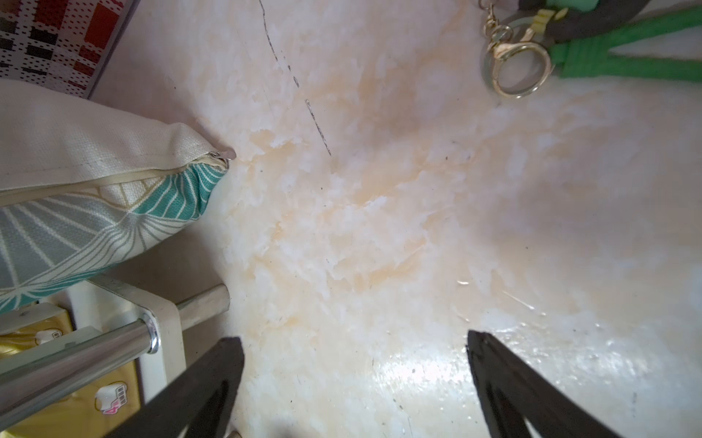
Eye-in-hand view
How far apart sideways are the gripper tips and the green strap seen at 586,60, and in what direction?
Right 0.096m
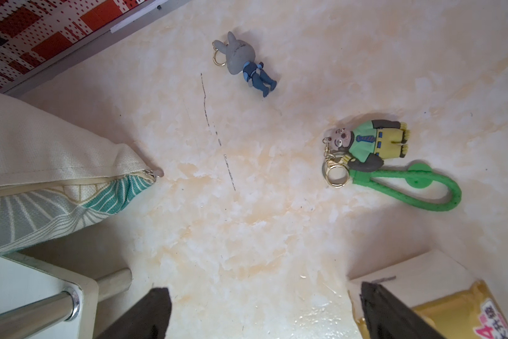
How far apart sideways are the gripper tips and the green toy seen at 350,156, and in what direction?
Right 0.082m
